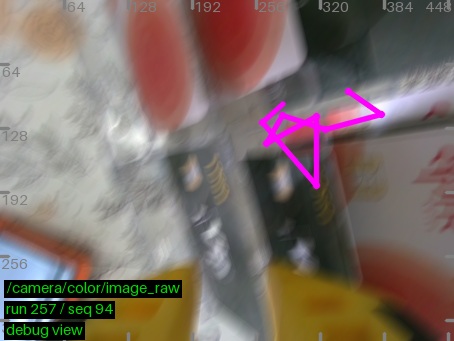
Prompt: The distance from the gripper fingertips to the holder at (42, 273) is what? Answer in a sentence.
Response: Measured from the fingertips, the holder at (42, 273) is 0.114 meters away.

